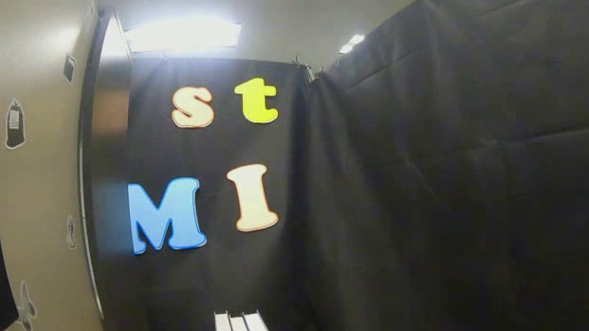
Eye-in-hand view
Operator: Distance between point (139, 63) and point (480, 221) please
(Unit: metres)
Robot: 1.425
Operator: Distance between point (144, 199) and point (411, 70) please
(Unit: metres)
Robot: 0.983
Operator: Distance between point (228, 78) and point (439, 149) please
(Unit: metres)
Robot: 0.973
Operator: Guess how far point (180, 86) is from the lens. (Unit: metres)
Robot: 1.213
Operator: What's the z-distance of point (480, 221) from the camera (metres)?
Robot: 0.561
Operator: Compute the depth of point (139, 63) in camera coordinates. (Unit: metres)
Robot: 1.195
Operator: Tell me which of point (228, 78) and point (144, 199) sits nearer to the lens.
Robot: point (144, 199)
